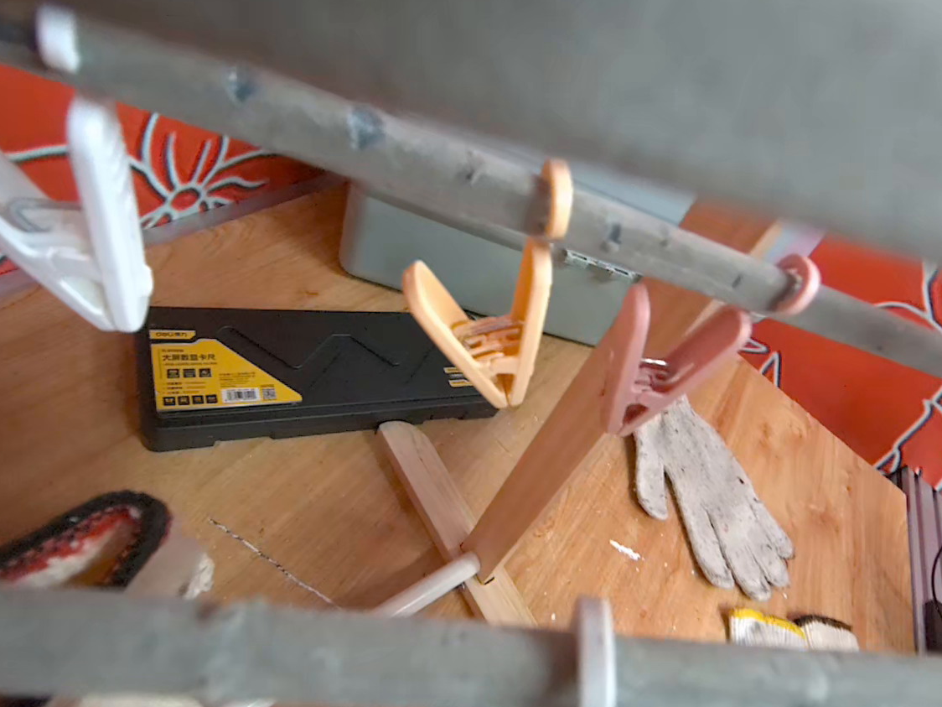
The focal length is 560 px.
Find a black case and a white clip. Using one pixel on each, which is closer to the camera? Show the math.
Black case: at (369, 374), depth ≈ 40.5 cm
White clip: at (73, 245), depth ≈ 10.3 cm
Depths: 10.3 < 40.5
Closer to the camera: white clip
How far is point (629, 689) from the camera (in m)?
0.062
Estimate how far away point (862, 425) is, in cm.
75.9
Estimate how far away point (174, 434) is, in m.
0.324
